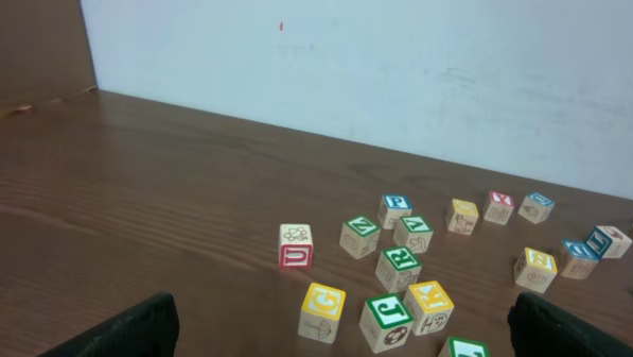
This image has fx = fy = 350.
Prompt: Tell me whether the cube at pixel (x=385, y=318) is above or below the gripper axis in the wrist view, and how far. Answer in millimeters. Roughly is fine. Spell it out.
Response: Down by one hundred thirty-two millimetres

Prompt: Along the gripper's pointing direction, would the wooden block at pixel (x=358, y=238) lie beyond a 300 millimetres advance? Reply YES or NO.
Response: NO

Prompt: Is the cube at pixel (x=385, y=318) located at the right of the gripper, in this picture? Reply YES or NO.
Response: YES

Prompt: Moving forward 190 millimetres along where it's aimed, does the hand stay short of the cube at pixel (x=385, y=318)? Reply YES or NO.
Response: NO

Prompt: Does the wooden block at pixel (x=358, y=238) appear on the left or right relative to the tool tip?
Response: Right

